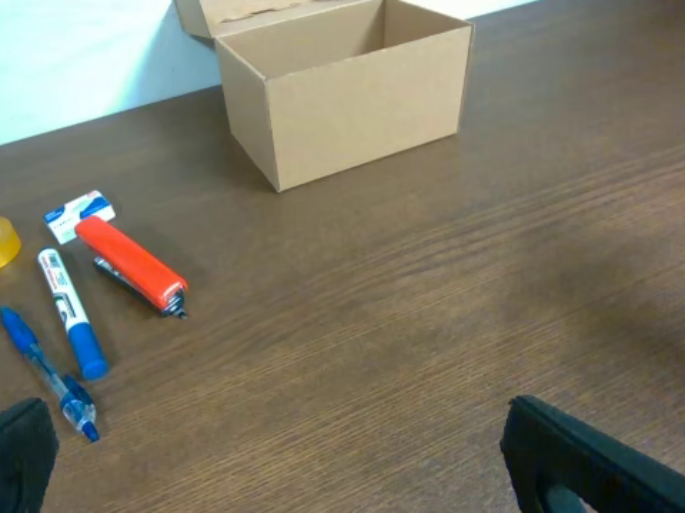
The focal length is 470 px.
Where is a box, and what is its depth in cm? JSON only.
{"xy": [346, 69], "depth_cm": 36.3}
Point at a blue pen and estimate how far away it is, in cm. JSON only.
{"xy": [76, 403], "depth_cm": 26.1}
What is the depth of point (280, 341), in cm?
29.1
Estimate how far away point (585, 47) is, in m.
0.573
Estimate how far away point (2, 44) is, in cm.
49.3
